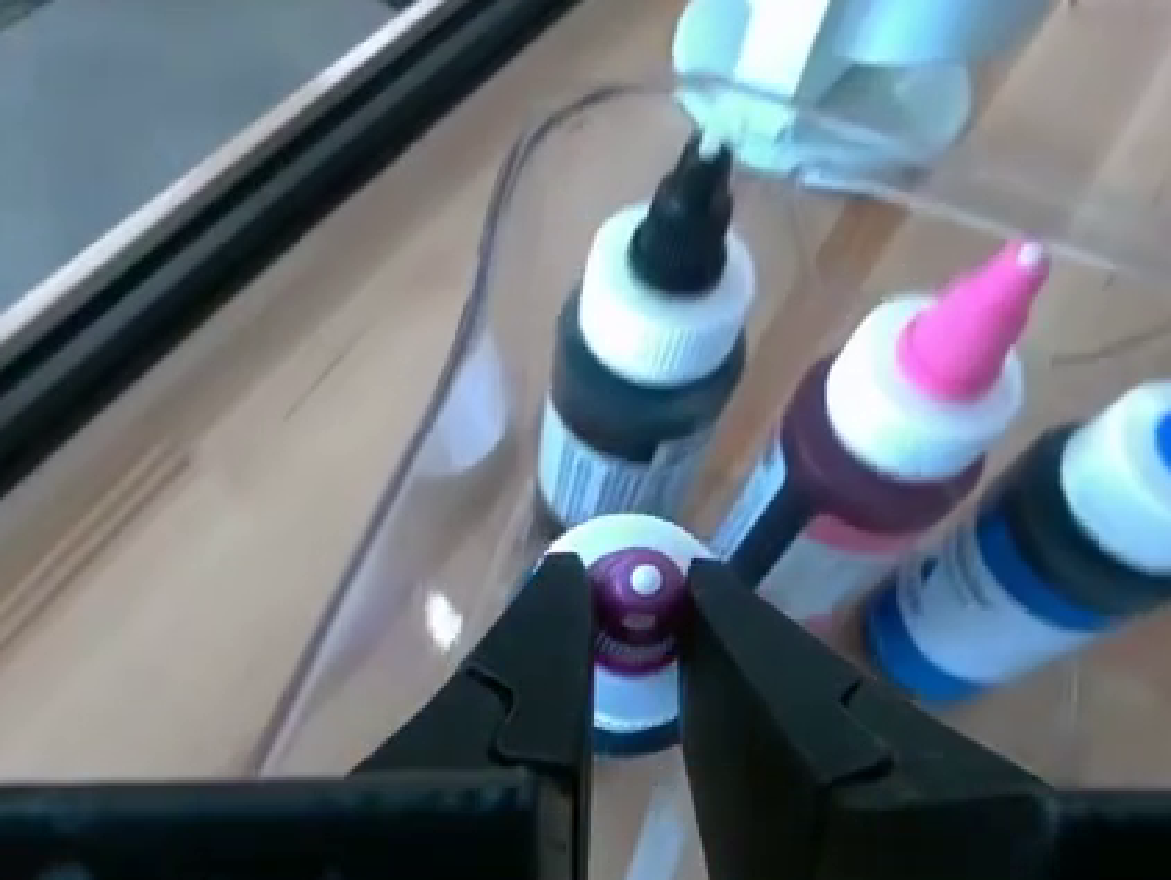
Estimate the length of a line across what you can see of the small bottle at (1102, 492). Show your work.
Actual size ≈ 3.2 cm
Opposite edges: (1069, 425), (1159, 606)
Size in the image = √((1159 - 1069)² + (606 - 425)²) = 202 px
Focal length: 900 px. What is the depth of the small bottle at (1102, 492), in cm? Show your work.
Depth = focal length · actual size / size in the image = 900 · 3.2 / 202 = 14.3 cm
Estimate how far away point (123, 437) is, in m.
0.233
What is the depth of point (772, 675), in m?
0.075
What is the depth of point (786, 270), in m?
0.277
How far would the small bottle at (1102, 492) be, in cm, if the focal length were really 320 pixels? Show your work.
Depth = focal length · actual size / size in the image = 320 · 3.2 / 202 = 5.1 cm
